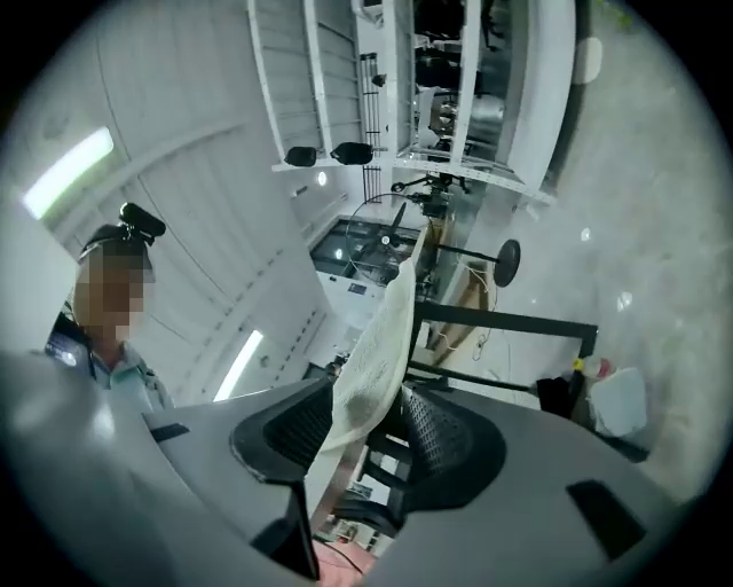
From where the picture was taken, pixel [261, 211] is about 2.0 m away.
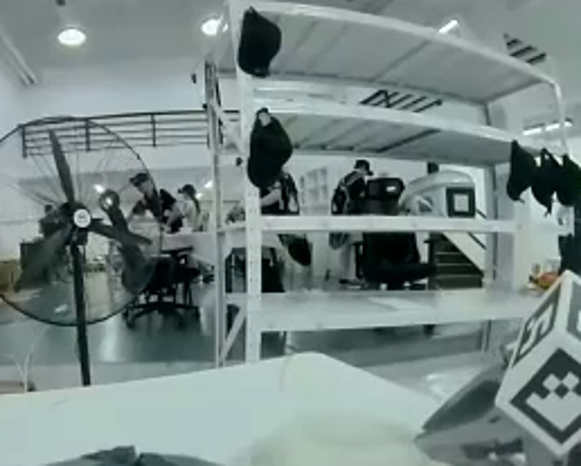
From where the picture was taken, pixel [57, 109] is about 5.8 m away.
